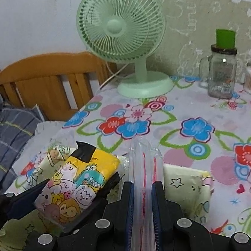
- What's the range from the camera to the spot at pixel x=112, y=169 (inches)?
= 5.7
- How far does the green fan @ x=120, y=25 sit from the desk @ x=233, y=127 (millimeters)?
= 331
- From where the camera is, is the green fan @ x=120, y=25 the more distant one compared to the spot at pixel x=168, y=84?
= no
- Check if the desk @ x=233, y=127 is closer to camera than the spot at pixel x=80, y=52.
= yes
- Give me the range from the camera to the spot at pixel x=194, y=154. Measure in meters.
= 0.312
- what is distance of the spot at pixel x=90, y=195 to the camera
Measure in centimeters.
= 13.1
